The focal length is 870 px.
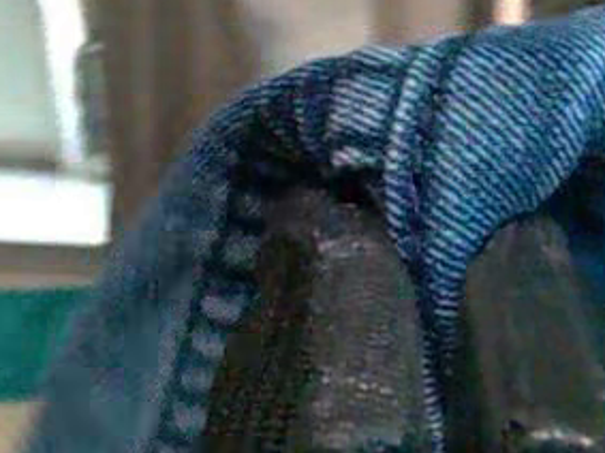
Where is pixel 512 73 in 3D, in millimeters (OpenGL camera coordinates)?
(20, 15, -82)

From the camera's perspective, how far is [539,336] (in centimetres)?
6.9

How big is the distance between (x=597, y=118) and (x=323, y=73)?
2.8 centimetres

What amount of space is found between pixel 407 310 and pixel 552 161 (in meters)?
0.02

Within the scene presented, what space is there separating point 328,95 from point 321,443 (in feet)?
0.13

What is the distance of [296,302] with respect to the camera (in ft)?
0.23

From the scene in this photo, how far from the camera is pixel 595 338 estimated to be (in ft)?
0.23

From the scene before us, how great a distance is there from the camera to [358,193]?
0.269 ft

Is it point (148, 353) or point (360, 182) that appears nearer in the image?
point (360, 182)

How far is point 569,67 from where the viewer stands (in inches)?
3.29

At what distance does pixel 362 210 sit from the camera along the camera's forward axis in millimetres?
75

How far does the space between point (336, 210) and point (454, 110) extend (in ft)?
0.05

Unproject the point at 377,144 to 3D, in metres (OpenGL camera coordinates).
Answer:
(0.007, 0.008, -0.083)

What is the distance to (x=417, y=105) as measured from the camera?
0.08m

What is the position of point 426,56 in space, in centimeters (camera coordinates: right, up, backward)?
(1.3, 1.7, -8.6)

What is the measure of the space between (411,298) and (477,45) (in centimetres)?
2.9

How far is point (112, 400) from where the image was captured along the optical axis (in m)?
0.11

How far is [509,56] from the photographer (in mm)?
83
